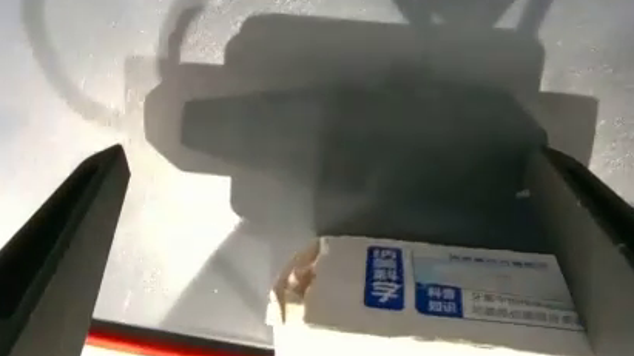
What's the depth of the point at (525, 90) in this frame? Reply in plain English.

The picture puts the point at (525, 90) at a depth of 132 mm.

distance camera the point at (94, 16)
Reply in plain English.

The z-distance from the camera to the point at (94, 16) is 134 mm.

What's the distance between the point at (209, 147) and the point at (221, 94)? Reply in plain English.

From the point at (209, 147) to the point at (221, 94) it is 16 mm.

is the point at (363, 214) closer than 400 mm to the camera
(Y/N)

Y

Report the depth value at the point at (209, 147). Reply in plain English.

The distance from the camera to the point at (209, 147) comes out to 147 mm.

